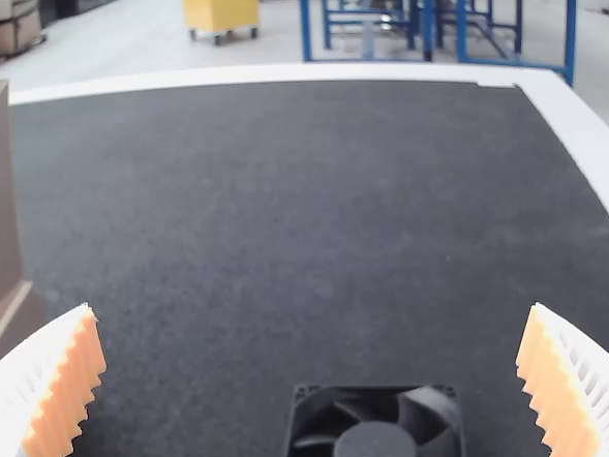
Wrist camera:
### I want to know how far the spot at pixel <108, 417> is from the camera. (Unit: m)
0.328

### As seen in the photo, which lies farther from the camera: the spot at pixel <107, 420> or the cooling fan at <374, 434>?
spot at pixel <107, 420>

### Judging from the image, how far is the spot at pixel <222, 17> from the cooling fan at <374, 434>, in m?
4.485

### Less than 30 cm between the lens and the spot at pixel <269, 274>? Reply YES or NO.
NO

